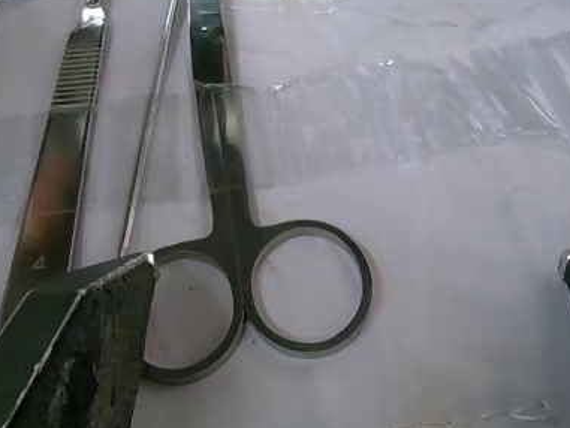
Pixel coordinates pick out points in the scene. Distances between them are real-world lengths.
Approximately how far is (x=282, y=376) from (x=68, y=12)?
125 mm

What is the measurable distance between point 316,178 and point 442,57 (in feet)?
0.151

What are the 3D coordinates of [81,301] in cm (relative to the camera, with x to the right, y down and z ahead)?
(-2.4, 1.1, 7.1)

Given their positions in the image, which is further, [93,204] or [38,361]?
[93,204]

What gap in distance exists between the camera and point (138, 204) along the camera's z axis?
0.123 metres

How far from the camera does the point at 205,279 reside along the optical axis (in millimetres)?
112

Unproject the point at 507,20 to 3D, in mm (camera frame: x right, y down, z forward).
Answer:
(56, -49, 148)

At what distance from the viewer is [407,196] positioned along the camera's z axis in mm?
119

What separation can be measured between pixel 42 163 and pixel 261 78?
5.4 centimetres

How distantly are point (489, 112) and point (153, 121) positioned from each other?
0.076m

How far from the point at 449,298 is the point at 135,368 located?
0.182 ft

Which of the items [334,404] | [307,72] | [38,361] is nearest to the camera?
[38,361]

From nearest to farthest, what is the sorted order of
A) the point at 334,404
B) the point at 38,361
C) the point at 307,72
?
the point at 38,361 < the point at 334,404 < the point at 307,72

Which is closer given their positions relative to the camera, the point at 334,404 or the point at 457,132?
the point at 334,404

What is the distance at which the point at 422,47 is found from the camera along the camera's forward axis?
0.144 m

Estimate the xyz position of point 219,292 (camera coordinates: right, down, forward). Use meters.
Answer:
(-0.012, 0.015, 0.110)

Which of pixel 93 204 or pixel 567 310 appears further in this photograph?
pixel 93 204

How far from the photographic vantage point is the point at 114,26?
0.532 ft

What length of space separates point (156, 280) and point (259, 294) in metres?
0.019

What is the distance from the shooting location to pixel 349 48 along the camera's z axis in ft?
0.485

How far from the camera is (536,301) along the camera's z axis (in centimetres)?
10.2

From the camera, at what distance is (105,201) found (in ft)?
0.405

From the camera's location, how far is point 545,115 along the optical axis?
0.125m
